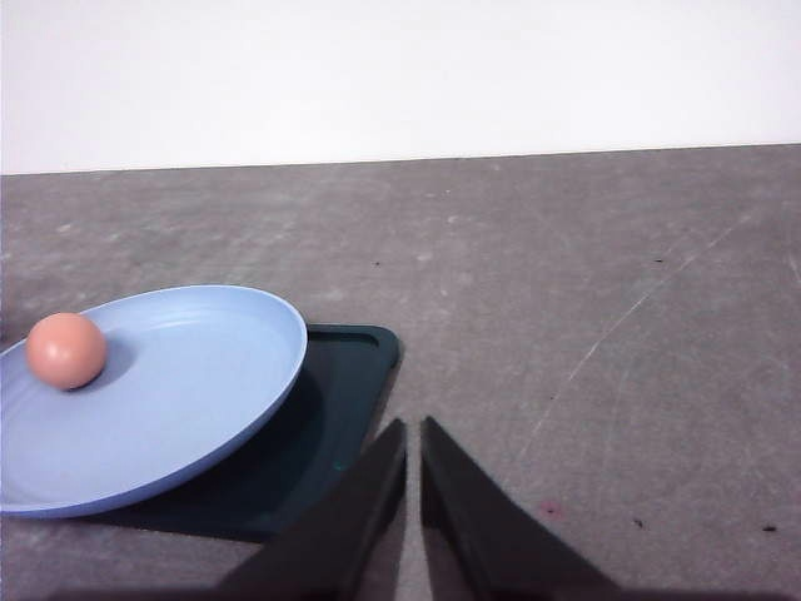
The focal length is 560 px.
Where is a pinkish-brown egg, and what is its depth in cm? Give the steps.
Location: (68, 351)
Edges: (37, 322), (93, 378)
Size in the image = sqrt((93 - 37)^2 + (378 - 322)^2) = 79 px
Actual size ≈ 4.5 cm
Depth = focal length * actual size / size in the image = 560 * 4.5 / 79 = 31.9 cm
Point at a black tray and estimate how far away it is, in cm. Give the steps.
Location: (332, 425)
Edges: (173, 531), (399, 339)
Size in the image = sqrt((399 - 173)^2 + (531 - 339)^2) = 297 px
Actual size ≈ 16.5 cm
Depth = focal length * actual size / size in the image = 560 * 16.5 / 297 = 31.1 cm
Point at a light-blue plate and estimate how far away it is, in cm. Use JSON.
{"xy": [189, 390], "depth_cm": 34.0}
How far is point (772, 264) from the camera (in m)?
0.423
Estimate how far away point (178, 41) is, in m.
0.678
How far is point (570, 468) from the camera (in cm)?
27.5
